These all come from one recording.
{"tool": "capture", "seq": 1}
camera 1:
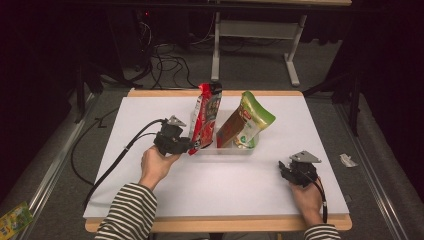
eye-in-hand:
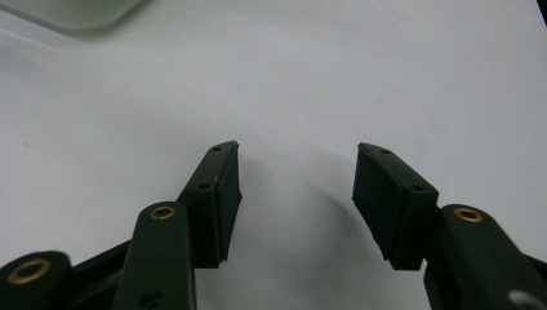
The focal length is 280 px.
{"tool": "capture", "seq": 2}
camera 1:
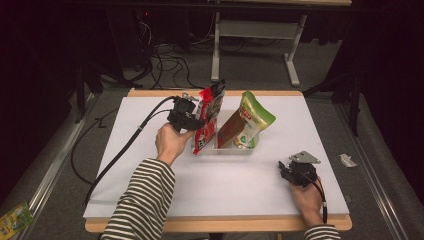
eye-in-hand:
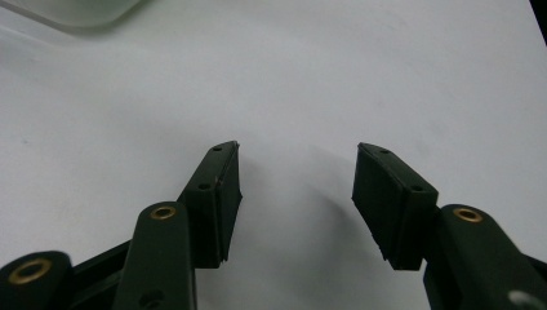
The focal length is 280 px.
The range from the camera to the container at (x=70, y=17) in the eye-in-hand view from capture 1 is 126 mm.
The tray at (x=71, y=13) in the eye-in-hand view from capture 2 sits 125 mm from the camera.
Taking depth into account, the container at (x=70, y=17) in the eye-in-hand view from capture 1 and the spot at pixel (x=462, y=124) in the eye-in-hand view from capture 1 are 202 mm apart.
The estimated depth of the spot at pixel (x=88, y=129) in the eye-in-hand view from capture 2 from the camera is 109 mm.
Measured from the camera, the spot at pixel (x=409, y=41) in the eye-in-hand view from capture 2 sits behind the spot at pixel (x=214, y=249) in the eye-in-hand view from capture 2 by 120 mm.
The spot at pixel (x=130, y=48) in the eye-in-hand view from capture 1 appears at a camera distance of 137 mm.
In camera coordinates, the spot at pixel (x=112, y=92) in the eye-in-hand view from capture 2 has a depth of 121 mm.
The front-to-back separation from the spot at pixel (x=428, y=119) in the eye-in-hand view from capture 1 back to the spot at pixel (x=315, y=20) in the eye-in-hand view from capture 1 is 30 mm.
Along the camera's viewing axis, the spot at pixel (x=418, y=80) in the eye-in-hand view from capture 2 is 168 mm out.
